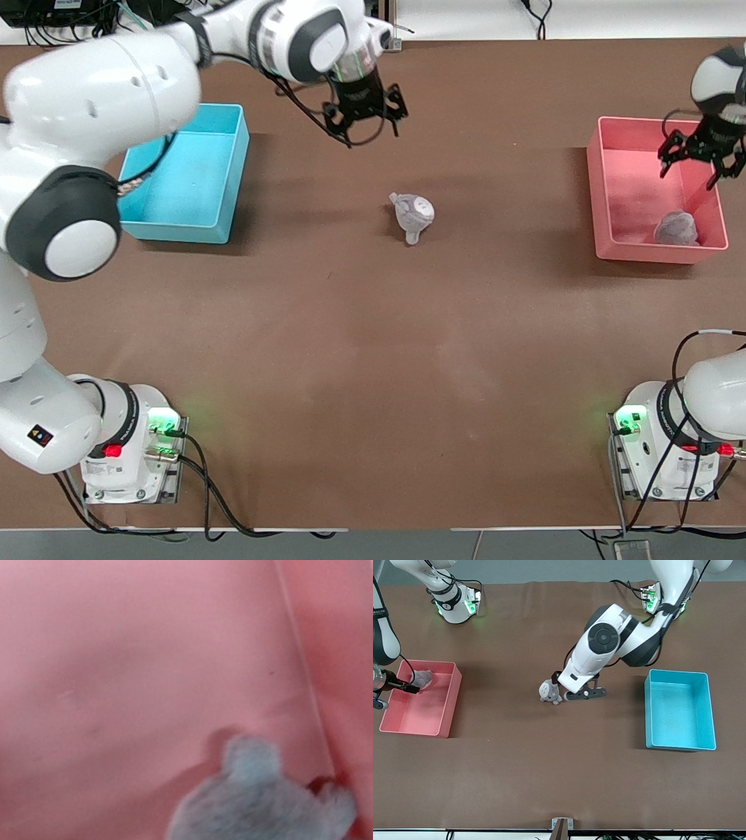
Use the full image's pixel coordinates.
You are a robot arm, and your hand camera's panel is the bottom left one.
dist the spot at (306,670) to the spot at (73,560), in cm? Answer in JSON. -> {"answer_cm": 11.7}
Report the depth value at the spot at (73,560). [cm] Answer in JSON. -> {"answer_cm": 23.7}
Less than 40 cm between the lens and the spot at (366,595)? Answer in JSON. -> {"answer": true}
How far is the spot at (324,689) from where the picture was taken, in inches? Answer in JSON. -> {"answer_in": 9.6}
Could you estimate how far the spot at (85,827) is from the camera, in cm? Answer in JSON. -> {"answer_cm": 28.6}
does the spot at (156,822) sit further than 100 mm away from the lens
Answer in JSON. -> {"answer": true}
